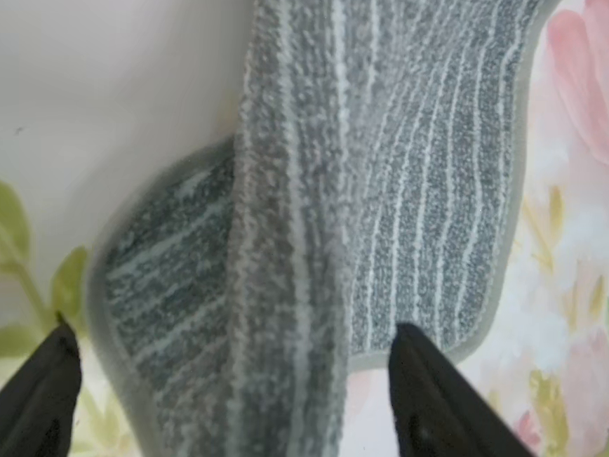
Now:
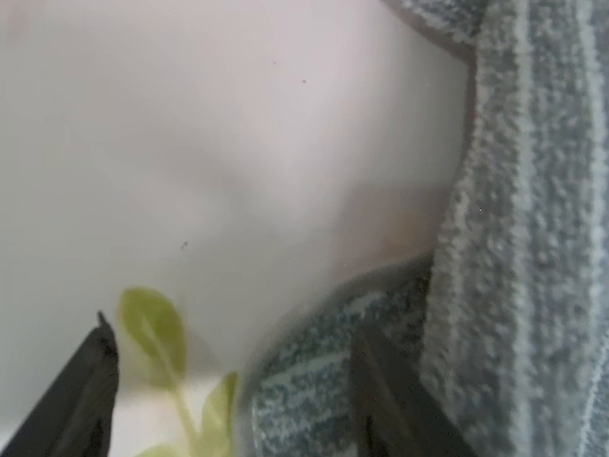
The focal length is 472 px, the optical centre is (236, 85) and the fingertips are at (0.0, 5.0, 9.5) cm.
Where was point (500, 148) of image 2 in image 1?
[267, 18]
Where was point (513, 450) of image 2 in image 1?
[291, 249]
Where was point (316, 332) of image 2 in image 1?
[150, 218]
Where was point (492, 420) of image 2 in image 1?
[276, 233]
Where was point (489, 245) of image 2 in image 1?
[264, 98]
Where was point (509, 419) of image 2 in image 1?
[287, 228]
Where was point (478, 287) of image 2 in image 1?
[260, 135]
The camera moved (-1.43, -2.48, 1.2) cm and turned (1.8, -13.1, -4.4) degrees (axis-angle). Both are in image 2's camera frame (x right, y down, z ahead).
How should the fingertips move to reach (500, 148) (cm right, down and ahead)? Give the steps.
Same point in image 1: (267, 18)
Lens distortion: small, but non-square pixels can throw off triangulation
Depth: about 10.1 cm
Right of the camera = (x - centre x) * depth / focal length = (500 - 236) * 10.1 / 472 = 5.6 cm
Down from the camera = (y - centre y) * depth / focal length = (148 - 85) * 10.1 / 472 = 1.3 cm
From the fingertips = (right, down, depth) - fingertips = (5.6, 1.3, 10.1) - (0.0, 5.0, 9.5) = (5.6, -3.7, 0.6) cm
Would closing now pinch that exact spot? no
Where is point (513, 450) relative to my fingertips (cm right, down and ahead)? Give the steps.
Same point in image 1: (291, 249)
Lens distortion: small
With the camera's turn undone = (291, 249) rotated by (-1.8, 13.1, 4.4) degrees = (392, 283)
Parallax in y = 283 - 450 = -167 px
Pixels from centre = 283 - 85 = 198 px
Depth = (focal length * move down - pixels from centre * move ahead) / parallax = (472 * (-2.48) - 198 * 1.2) / (-167) = (-1170.56 - 237.6) / (-167) = -1408.16 / (-167) = 8.4 cm
Right of the camera: about 5.0 cm
Down from the camera: about 6.1 cm
From the fingertips = (right, down, depth) - fingertips = (5.0, 6.1, 8.4) - (0.0, 5.0, 9.5) = (5.0, 1.1, -1.1) cm
Would closing now pinch that exact spot? maybe
